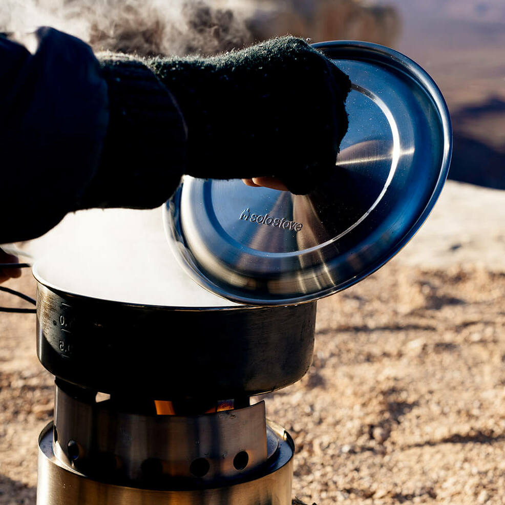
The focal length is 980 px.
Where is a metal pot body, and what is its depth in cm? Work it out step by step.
Pixel: (172, 346)
Opposite edges: (37, 338), (311, 353)
Size in the image = √((311 - 37)² + (353 - 338)²) = 274 px
Physical size ≈ 19.5 cm
Distance = focal length · physical size / size in the image = 980 · 19.5 / 274 = 69.7 cm
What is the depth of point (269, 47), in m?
0.609
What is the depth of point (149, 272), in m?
0.901
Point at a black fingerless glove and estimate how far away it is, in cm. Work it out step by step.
Pixel: (260, 112)
Opposite edges: (146, 63), (346, 127)
Size in the image = √((346 - 146)² + (127 - 63)²) = 210 px
Physical size ≈ 12.7 cm
Distance = focal length · physical size / size in the image = 980 · 12.7 / 210 = 59.3 cm
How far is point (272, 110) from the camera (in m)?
0.593
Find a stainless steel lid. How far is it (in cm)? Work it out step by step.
Pixel: (335, 211)
Opposite edges: (204, 287), (444, 102)
Size in the image = √((444 - 204)² + (287 - 102)²) = 303 px
Physical size ≈ 21.7 cm
Distance = focal length · physical size / size in the image = 980 · 21.7 / 303 = 70.2 cm
